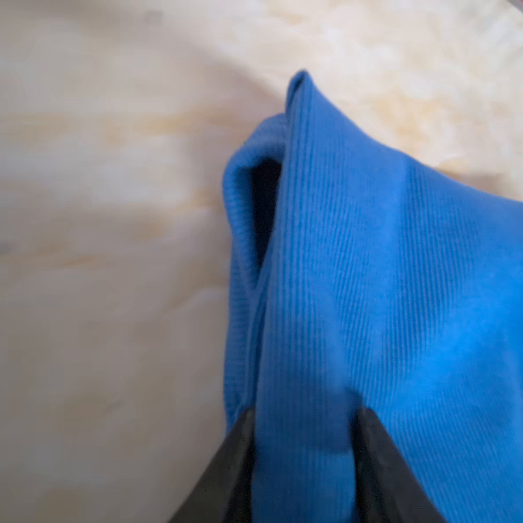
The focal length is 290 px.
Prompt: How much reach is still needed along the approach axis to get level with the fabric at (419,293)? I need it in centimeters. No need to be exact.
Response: approximately 3 centimeters

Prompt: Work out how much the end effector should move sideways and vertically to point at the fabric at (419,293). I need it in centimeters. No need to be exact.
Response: 4 centimeters right and 3 centimeters up

